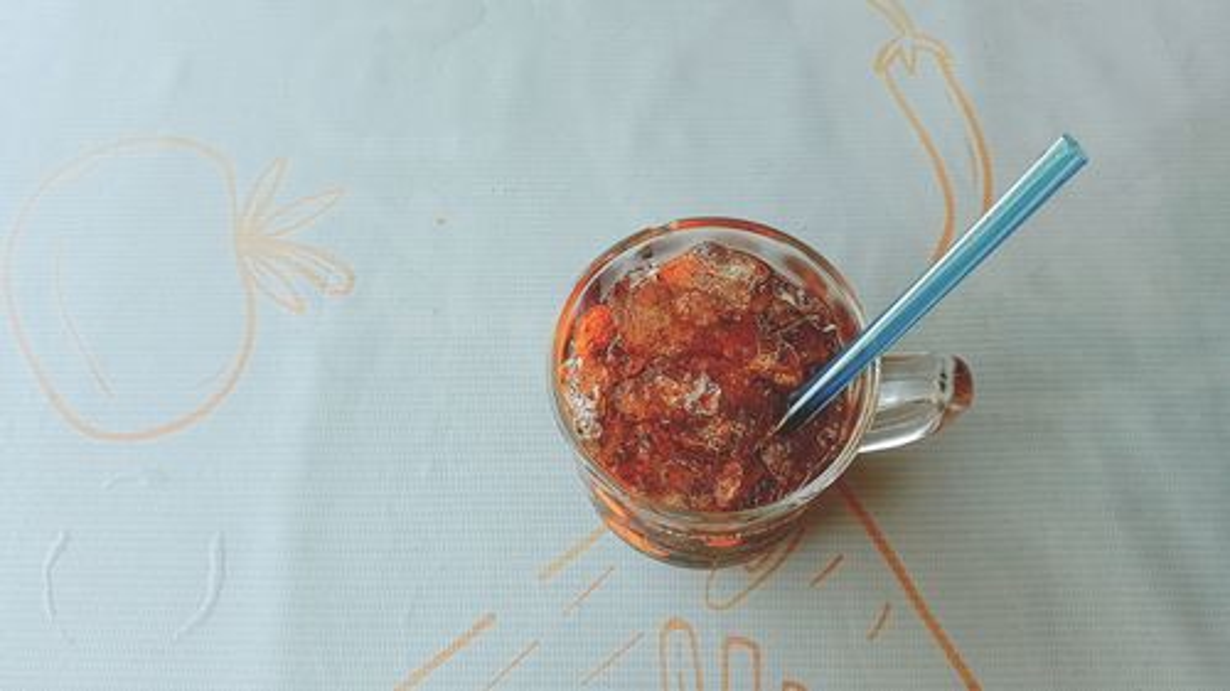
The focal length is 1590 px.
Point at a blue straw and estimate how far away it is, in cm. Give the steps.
Pixel: (938, 279)
Edges: (778, 431), (1078, 146)
Size in the image = √((1078 - 778)² + (431 - 146)²) = 414 px
Physical size ≈ 9.4 cm
Depth = focal length × physical size / size in the image = 1590 × 9.4 / 414 = 36.1 cm
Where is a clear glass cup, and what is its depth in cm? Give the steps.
Pixel: (869, 426)
Edges: (564, 436), (958, 357)
Size in the image = √((958 - 564)² + (436 - 357)²) = 402 px
Physical size ≈ 10.5 cm
Depth = focal length × physical size / size in the image = 1590 × 10.5 / 402 = 41.5 cm
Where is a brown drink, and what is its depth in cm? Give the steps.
Pixel: (702, 379)
Edges: (567, 355), (854, 409)
Size in the image = √((854 - 567)² + (409 - 355)²) = 292 px
Physical size ≈ 7.6 cm
Depth = focal length × physical size / size in the image = 1590 × 7.6 / 292 = 41.4 cm
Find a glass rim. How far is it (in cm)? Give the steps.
Pixel: (692, 515)
Edges: (576, 279), (845, 468)
Size in the image = √((845 - 576)² + (468 - 279)²) = 329 px
Physical size ≈ 8.4 cm
Depth = focal length × physical size / size in the image = 1590 × 8.4 / 329 = 40.6 cm
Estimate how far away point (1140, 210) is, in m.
0.480
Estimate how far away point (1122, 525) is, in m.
0.443
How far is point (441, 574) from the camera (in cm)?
44.2
